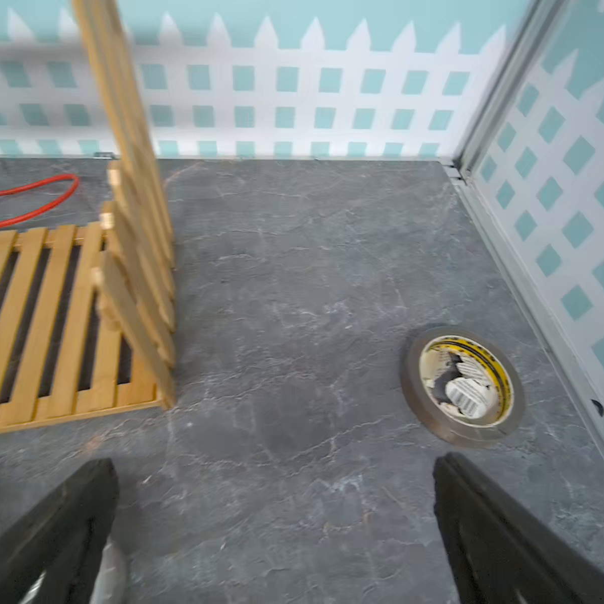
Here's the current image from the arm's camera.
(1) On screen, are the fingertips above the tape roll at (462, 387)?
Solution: no
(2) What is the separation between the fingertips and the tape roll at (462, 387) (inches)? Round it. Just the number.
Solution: 11
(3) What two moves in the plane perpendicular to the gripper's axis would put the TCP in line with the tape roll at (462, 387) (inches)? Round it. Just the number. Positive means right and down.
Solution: [7, 5]
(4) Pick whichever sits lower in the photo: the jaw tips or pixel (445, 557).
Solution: pixel (445, 557)
